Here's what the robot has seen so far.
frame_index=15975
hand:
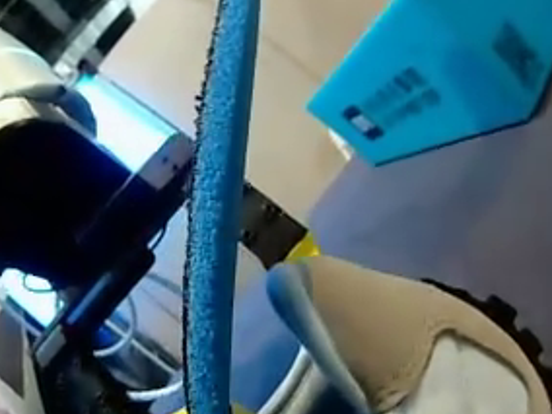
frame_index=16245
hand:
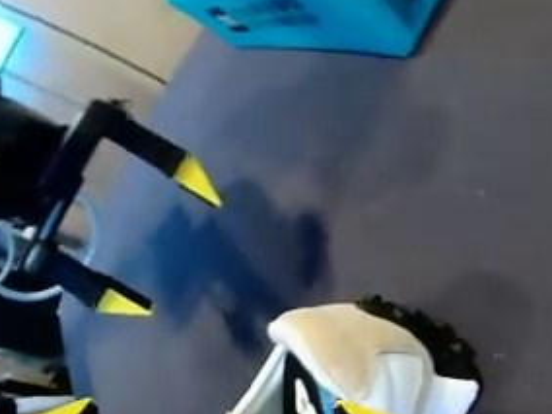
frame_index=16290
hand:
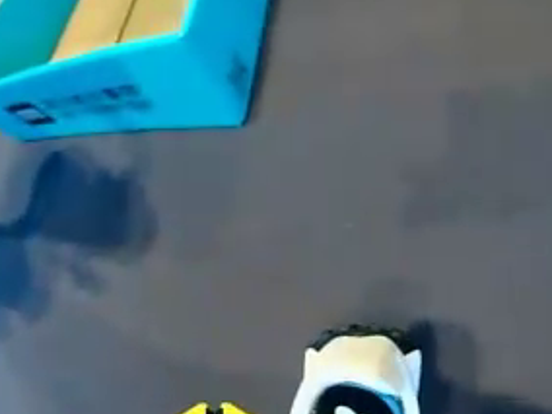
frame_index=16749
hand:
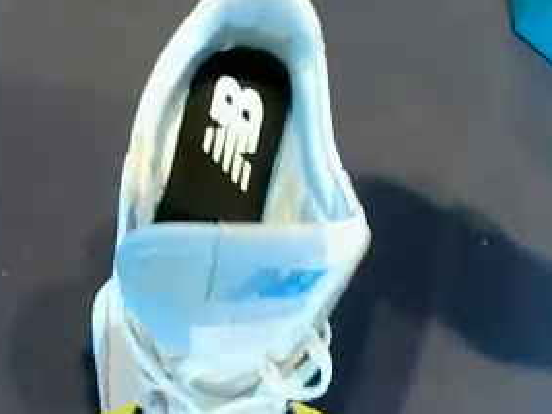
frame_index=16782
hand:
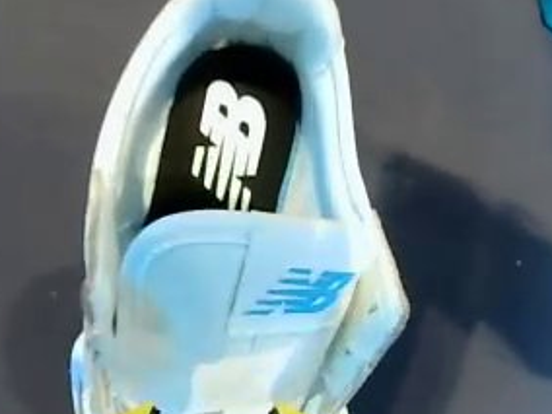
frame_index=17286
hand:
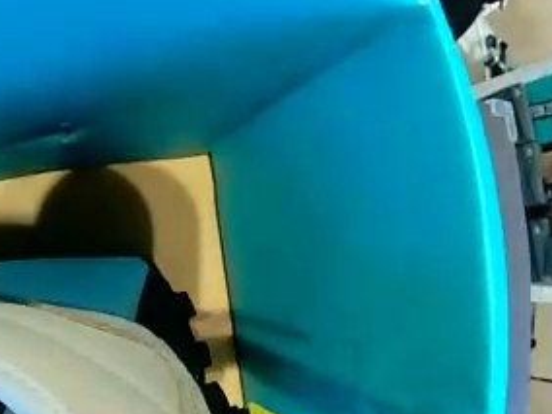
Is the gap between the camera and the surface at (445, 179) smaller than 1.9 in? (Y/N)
N
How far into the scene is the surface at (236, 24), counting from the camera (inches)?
~3.1 in
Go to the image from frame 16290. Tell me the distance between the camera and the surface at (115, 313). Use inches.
~15.3 in
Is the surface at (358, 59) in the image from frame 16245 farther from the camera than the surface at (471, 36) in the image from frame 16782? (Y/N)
Y
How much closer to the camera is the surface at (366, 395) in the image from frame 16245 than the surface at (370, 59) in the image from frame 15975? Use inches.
9.2 in
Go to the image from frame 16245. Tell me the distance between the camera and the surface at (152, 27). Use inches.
~69.5 in
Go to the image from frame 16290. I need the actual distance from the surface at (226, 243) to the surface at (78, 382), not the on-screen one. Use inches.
~8.8 in
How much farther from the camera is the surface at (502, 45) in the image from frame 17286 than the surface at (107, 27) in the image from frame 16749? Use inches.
61.4 in
